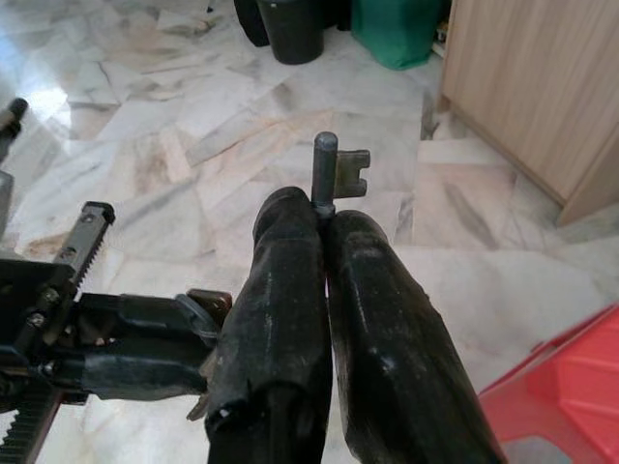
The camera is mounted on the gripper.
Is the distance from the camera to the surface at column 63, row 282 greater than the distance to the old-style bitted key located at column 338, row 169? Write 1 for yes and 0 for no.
1
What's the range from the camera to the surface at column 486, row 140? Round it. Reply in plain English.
Looks like 122 cm.
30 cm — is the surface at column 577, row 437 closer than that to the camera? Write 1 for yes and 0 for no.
0
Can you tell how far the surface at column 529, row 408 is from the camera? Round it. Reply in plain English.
44 cm.
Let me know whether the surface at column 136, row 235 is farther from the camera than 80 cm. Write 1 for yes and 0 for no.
1
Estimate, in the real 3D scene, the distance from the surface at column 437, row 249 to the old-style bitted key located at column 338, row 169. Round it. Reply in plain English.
Estimated: 101 cm.
